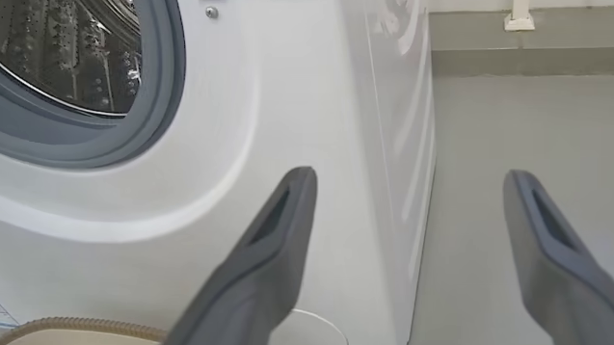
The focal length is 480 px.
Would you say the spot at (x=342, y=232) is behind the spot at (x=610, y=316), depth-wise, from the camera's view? Yes
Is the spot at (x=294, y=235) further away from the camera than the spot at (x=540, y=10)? No
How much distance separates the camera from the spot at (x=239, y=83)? 35.2cm
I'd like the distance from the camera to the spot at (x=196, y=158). 42.0cm
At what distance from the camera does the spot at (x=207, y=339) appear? 6.7cm
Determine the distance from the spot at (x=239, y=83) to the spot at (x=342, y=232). 14.5cm
